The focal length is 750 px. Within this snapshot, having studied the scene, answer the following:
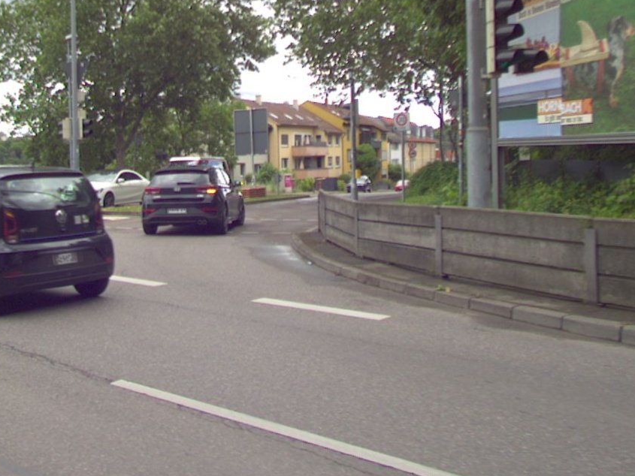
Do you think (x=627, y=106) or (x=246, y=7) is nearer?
(x=627, y=106)

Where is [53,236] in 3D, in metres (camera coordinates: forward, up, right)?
(6.40, -0.01, -2.33)

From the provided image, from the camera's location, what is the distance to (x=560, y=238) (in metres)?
7.58

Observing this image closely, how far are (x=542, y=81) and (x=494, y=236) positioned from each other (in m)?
4.53

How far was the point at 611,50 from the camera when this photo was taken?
10.3 m

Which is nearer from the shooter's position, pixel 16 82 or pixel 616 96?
pixel 616 96

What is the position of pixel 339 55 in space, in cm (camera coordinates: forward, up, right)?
(3419, 807, 94)

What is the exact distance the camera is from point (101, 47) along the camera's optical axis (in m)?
38.5

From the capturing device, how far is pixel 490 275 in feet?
27.0

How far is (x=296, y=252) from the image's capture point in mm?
12084

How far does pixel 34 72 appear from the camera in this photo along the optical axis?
42.9 metres

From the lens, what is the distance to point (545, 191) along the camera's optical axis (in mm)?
11745

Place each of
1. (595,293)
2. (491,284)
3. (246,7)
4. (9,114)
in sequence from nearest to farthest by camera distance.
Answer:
(595,293) → (491,284) → (9,114) → (246,7)

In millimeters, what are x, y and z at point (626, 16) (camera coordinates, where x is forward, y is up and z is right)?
(9899, 2701, 3763)

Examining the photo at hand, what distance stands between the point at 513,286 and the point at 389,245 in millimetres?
2205

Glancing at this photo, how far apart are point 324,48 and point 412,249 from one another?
86.1 feet

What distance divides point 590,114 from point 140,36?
1175 inches

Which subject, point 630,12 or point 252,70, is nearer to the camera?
point 630,12

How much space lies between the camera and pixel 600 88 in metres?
10.4

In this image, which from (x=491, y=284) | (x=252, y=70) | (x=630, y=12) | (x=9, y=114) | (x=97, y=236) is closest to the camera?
(x=97, y=236)

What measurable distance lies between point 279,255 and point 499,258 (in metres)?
4.29

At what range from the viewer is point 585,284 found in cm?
739

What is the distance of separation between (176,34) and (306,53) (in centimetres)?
777
